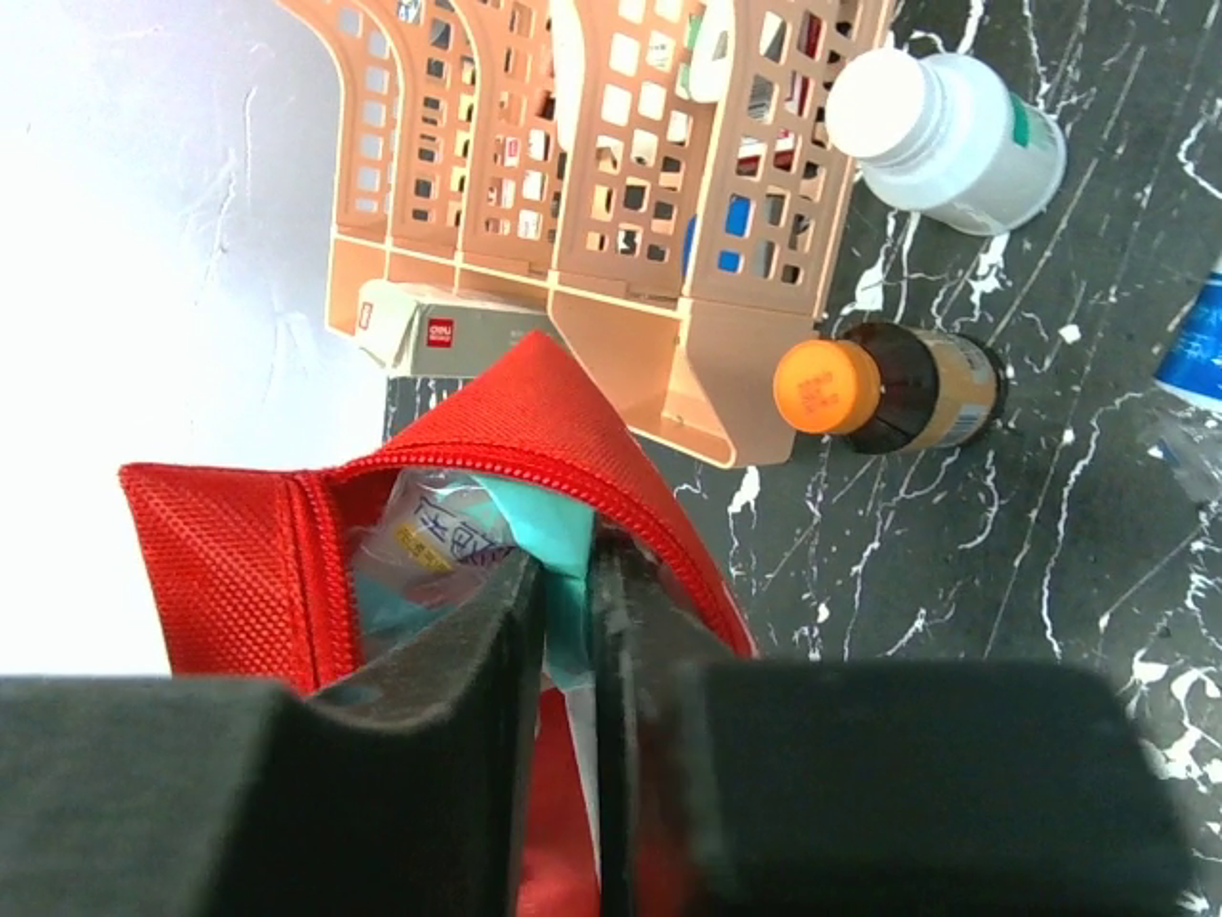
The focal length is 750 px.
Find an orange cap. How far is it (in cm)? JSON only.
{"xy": [825, 383], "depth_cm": 22.5}
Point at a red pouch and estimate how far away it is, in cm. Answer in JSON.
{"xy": [243, 549], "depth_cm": 11.5}
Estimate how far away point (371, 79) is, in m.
0.480
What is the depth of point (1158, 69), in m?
0.240
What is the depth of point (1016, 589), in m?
0.280
